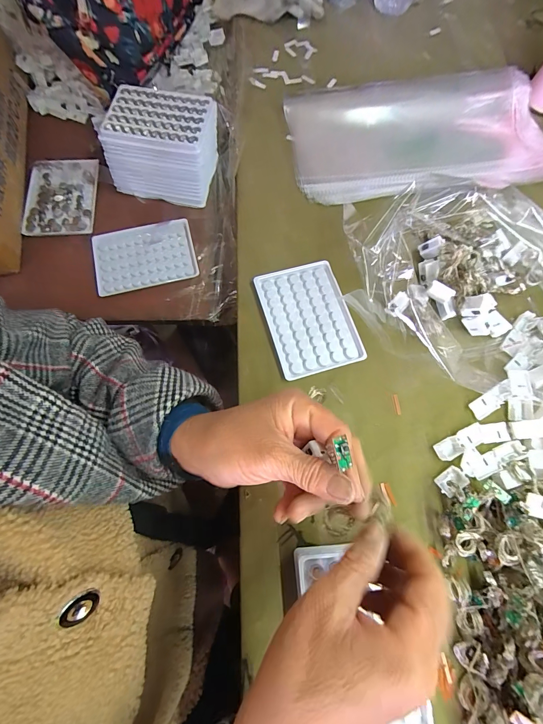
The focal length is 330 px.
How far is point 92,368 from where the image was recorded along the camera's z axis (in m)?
0.291

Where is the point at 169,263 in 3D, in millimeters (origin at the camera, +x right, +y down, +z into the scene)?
(-135, -130, 430)

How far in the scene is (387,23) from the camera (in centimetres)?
54.0

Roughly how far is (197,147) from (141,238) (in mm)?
135

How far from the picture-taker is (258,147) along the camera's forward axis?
443 mm

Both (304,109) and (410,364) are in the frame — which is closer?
(410,364)

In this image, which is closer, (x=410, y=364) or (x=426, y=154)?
(x=410, y=364)

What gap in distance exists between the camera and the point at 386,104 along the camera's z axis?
46.4 cm

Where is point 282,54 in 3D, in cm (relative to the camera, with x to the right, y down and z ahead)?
(1.7, -47.8, 50.6)

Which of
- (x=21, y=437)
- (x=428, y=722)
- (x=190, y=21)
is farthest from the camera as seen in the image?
(x=190, y=21)

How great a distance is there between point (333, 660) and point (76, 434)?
199 mm

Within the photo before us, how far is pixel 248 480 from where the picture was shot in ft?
0.698

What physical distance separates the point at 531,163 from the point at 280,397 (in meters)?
0.484

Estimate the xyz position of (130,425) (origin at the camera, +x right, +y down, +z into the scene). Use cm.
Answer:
(-10.8, 4.9, 25.1)

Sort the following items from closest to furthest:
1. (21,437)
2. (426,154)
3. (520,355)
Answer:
(21,437), (520,355), (426,154)

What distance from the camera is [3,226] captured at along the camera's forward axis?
1.310 feet

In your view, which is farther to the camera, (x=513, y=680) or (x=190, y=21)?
(x=190, y=21)

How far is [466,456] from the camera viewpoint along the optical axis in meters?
0.325

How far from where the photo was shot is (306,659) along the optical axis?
16.1cm

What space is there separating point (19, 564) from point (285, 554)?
207 millimetres

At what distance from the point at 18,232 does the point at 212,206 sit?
25.4cm

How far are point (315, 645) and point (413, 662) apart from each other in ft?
0.148

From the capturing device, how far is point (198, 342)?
60.3cm
